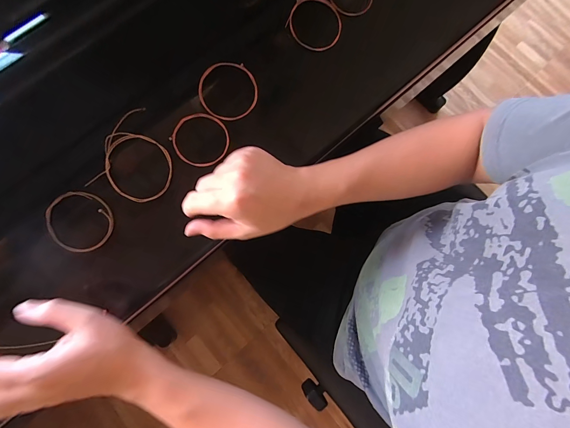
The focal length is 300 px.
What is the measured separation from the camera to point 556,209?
8.20 inches

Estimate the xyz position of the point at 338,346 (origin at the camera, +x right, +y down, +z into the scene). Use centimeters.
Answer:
(8.8, 21.8, 49.8)

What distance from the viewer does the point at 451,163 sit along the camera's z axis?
339 mm

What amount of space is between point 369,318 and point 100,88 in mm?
481

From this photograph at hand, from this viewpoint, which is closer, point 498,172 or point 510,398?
point 510,398

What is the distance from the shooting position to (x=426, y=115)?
3.942 feet

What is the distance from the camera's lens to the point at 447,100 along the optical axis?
1.16 metres

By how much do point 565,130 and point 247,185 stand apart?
27.4 cm

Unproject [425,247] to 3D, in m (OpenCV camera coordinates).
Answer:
(0.167, 0.039, 0.358)

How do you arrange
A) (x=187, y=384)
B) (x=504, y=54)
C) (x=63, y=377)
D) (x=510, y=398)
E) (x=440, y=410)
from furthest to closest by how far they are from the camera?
(x=504, y=54) → (x=187, y=384) → (x=63, y=377) → (x=440, y=410) → (x=510, y=398)

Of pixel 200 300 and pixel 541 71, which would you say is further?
pixel 541 71

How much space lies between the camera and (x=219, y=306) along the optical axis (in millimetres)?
1057

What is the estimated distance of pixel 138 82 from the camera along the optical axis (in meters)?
0.44

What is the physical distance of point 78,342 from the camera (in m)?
0.26

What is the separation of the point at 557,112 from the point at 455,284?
0.18 m

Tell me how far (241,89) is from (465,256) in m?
0.36

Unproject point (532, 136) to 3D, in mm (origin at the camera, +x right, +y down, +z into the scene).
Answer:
(229, -72, 280)

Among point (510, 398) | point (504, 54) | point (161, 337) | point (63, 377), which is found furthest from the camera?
point (504, 54)

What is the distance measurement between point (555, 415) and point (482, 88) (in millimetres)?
1415

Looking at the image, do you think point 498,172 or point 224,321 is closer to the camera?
point 498,172

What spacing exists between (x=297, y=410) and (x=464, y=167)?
3.064 feet

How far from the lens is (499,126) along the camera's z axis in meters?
0.31

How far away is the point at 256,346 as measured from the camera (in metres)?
1.04
